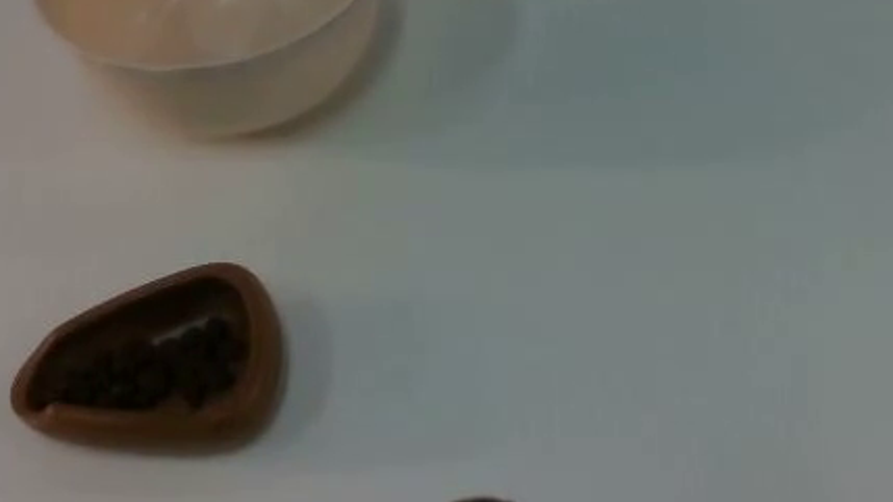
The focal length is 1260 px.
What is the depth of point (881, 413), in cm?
45.3
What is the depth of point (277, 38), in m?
0.601
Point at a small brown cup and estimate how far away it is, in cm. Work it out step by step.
Location: (230, 292)
Endpoints: (28, 360), (282, 352)
Apparent size = sqrt((282 - 28)^2 + (360 - 352)^2) = 254 px
Physical size: about 9.2 cm
Depth = focal length * physical size / apparent size = 1260 * 9.2 / 254 = 45.6 cm
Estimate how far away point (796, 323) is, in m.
0.480
